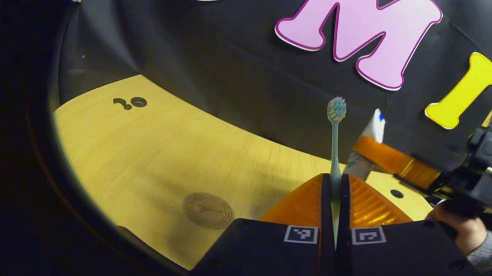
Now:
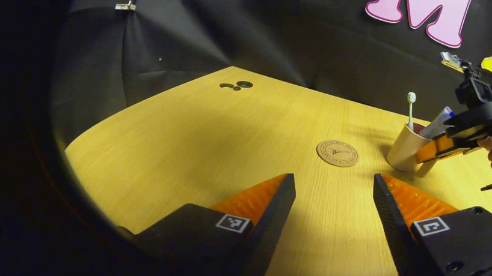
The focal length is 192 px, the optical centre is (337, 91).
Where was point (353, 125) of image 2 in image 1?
[243, 173]
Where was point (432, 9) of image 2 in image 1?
[370, 36]
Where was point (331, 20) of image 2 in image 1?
[234, 37]
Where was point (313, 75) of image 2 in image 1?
[216, 100]
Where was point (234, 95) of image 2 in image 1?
[121, 115]
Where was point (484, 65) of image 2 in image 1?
[428, 112]
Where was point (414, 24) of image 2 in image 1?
[340, 55]
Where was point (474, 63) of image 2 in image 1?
[416, 110]
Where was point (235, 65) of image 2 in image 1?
[143, 74]
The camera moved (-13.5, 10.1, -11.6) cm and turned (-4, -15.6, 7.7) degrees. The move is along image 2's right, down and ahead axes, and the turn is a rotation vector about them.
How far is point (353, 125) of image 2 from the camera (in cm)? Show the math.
In image 1: (243, 173)
Lens distortion: too large to triangulate
Depth by eye ≈ 53.3 cm
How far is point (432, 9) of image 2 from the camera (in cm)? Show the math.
In image 1: (370, 36)
Lens distortion: too large to triangulate
Depth by eye ≈ 51.3 cm
